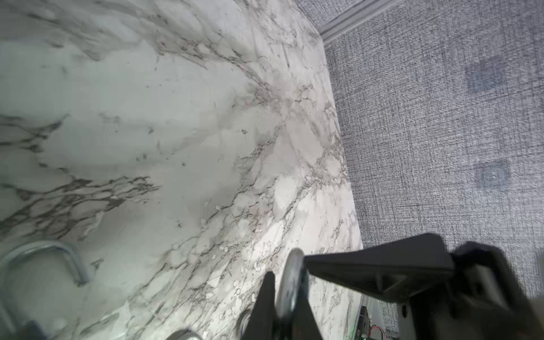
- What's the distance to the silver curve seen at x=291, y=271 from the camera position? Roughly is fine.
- 9 centimeters
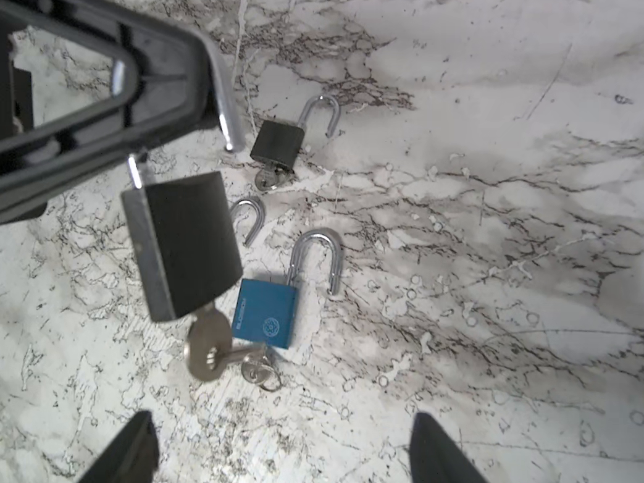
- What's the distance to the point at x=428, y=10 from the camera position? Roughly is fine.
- 29 centimeters
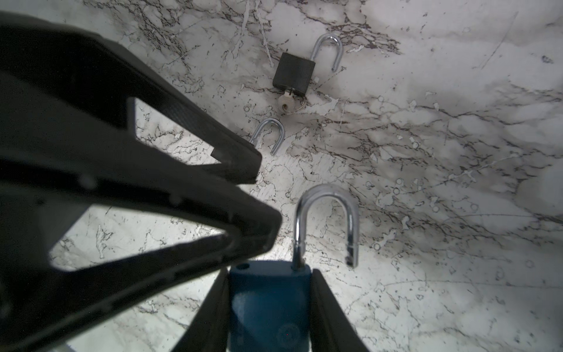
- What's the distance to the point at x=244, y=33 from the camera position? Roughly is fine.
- 20 centimeters
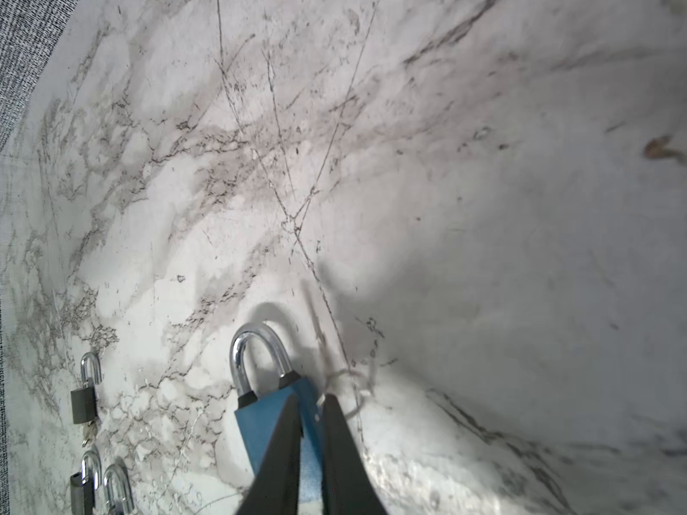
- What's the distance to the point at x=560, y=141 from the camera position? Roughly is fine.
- 8 centimeters
